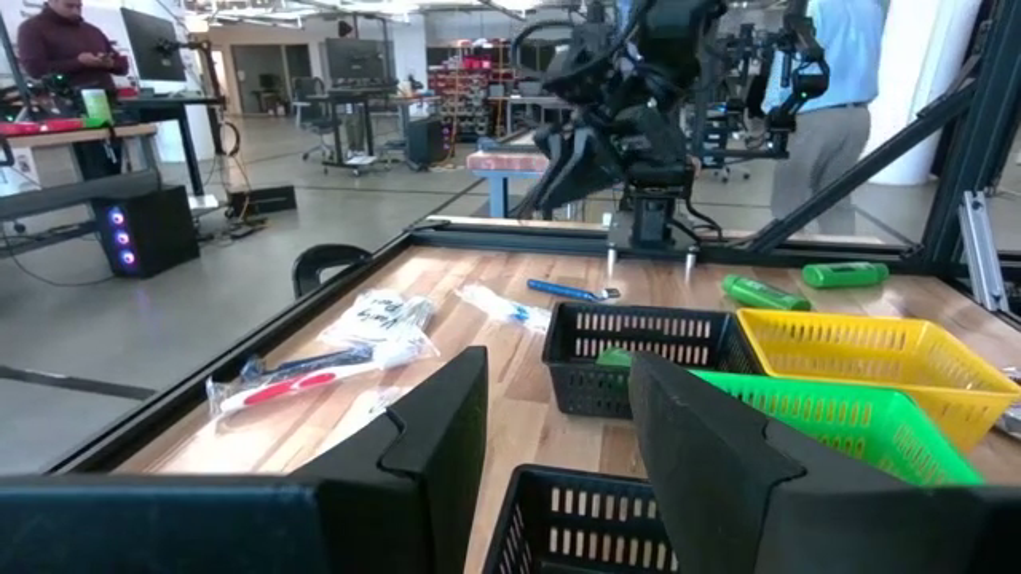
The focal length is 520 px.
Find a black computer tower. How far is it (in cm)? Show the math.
Location: (144, 222)
Edge pixels: (138, 196), (156, 273)
Apparent size = sqrt((156 - 138)**2 + (273 - 196)**2) = 79 px
Physical size ~ 43.3 cm
Depth = focal length * physical size / apparent size = 520 * 43.3 / 79 = 285.0 cm
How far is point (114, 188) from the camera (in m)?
2.84
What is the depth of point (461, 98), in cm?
438.0
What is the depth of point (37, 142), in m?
2.44
